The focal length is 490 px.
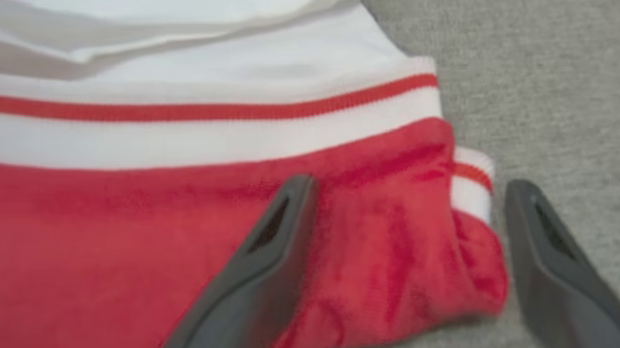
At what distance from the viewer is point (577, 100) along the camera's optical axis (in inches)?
4.27

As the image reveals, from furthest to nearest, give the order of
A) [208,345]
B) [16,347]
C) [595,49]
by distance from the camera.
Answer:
1. [595,49]
2. [16,347]
3. [208,345]

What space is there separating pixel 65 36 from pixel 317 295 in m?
0.082

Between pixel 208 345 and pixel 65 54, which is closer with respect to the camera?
pixel 208 345

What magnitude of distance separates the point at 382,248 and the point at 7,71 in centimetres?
9.2

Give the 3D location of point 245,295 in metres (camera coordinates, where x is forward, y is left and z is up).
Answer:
(0.080, 0.010, -0.019)

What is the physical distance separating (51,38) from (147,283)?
2.43 inches

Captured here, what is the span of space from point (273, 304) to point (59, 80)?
74 mm

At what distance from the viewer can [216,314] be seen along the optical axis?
77 millimetres

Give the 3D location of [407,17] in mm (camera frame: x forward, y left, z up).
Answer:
(140, -28, 47)

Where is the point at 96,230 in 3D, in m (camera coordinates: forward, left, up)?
(0.104, 0.040, -0.011)

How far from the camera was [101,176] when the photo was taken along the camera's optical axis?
0.352ft

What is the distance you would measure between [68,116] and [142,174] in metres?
0.023

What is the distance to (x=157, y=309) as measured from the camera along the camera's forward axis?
9.3 centimetres

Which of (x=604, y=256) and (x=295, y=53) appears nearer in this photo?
(x=604, y=256)

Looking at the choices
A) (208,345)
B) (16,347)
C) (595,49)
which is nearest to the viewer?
(208,345)

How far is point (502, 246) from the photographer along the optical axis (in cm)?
9.0

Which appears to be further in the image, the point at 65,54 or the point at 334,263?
the point at 65,54

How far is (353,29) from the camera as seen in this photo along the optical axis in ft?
0.407

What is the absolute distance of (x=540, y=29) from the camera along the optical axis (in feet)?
0.417

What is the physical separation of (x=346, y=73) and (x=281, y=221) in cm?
4.0

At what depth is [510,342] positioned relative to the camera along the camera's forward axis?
0.079 m

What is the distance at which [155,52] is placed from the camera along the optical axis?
0.123 m
